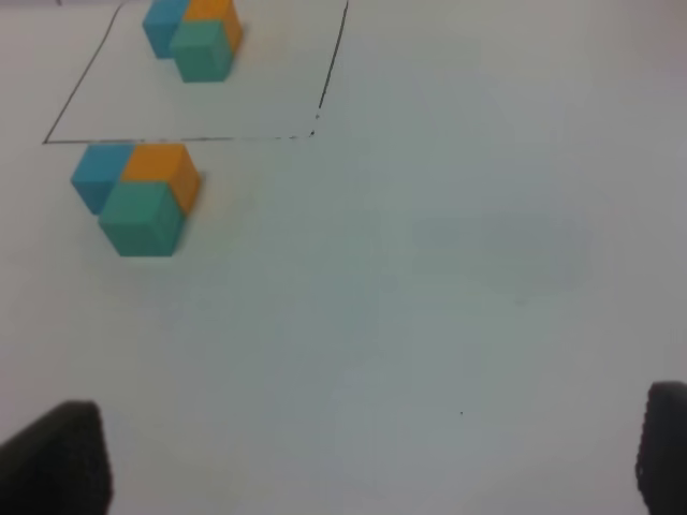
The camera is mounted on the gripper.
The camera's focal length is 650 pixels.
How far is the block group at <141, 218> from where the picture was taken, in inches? 18.0 in
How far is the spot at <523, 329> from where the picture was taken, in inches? 16.1 in
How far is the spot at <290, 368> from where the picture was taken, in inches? 16.2 in
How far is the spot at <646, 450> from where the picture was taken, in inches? 4.6 in
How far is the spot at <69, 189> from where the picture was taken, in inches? 21.4 in
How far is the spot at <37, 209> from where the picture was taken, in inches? 20.9 in
